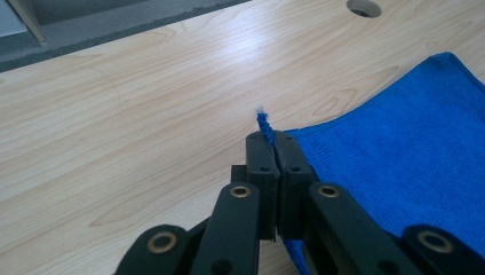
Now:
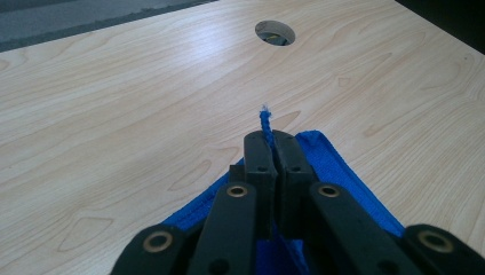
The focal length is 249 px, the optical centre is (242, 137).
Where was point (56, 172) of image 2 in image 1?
[232, 100]
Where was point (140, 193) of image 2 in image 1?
[293, 115]
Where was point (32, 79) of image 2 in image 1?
[195, 41]
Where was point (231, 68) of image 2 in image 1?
[335, 34]
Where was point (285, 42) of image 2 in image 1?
[373, 16]
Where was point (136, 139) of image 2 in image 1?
[280, 81]
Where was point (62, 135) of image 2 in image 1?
[228, 78]
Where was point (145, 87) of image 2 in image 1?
[275, 47]
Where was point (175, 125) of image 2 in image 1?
[305, 73]
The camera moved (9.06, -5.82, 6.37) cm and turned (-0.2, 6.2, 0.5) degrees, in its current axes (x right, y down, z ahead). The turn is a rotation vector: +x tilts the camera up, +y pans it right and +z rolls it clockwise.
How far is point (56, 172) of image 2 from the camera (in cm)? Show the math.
Same point in image 1: (232, 100)
Lens distortion: small
Corrected for the turn = (232, 100) rotated by (0.2, -6.2, -0.5) degrees = (204, 99)
Parallax in x = 204 − 56 = 148 px
Pixels from centre = 204 − 242 = -38 px
Depth = (focal length × move right − pixels from centre × move ahead) / parallax = (249 × 9.06 − (-38) × 6.37) / 148 = (2255.94 − (-242.06)) / 148 = 2498 / 148 = 16.9 cm
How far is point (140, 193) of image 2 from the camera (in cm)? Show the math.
Same point in image 1: (293, 115)
Lens distortion: small
Corrected for the turn = (293, 115) rotated by (0.2, -6.2, -0.5) degrees = (265, 114)
Parallax in x = 265 − 140 = 125 px
Pixels from centre = 265 − 242 = 23 px
Depth = (focal length × move right − pixels from centre × move ahead) / parallax = (249 × 9.06 − 23 × 6.37) / 125 = (2255.94 − 146.51) / 125 = 2109.43 / 125 = 16.9 cm
